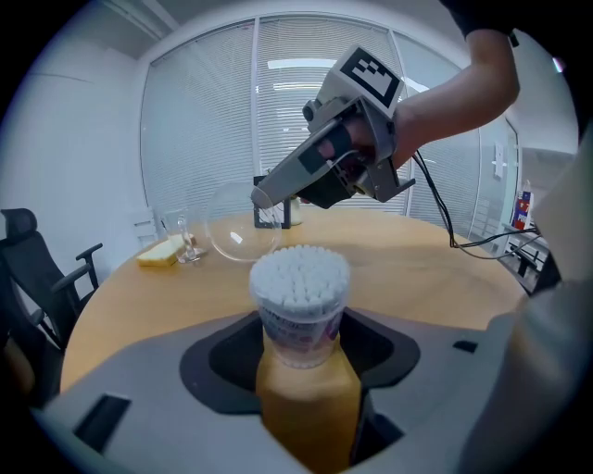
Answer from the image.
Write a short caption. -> A tub of cotton swabs sits between gripper jaws while another gripper holds a clear disc nearby.
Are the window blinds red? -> No, they're not.
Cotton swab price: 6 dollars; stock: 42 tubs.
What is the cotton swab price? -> The cotton swab price is 6 dollars.
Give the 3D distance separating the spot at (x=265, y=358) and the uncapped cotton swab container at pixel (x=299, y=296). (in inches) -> The distance is about 3.0 inches.
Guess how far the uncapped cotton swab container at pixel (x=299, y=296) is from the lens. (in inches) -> The depth is 2.2 inches.
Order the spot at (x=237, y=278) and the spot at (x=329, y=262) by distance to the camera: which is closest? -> The spot at (x=329, y=262) is the nearer one.
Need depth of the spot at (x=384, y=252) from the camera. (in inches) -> It's about 9.6 inches away.
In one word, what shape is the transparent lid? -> Round
